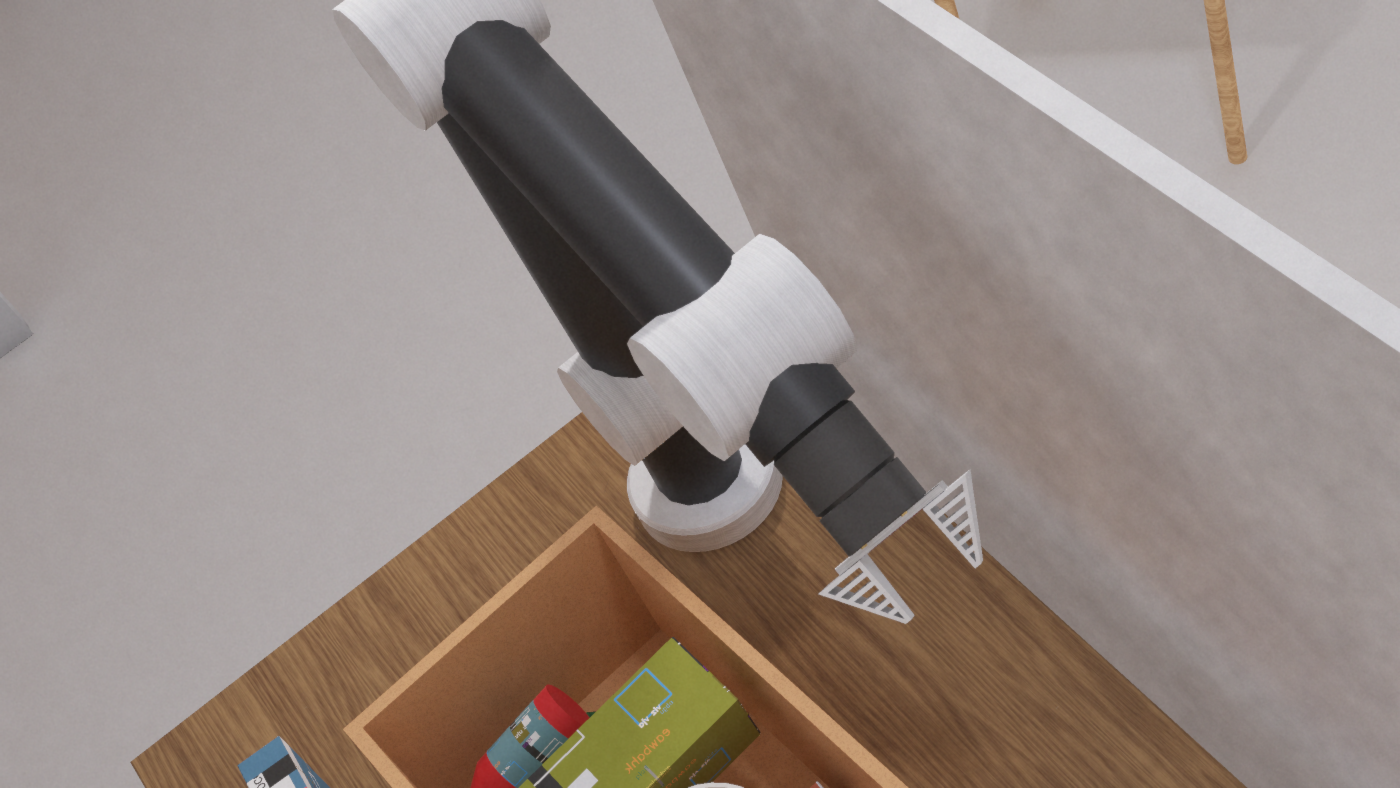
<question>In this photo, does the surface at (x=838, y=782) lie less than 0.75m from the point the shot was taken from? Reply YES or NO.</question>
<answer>NO</answer>
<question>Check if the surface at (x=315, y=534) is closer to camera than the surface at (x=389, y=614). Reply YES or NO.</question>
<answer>NO</answer>
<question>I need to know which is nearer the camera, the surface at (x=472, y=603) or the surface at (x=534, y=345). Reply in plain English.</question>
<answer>The surface at (x=472, y=603), it seems.</answer>
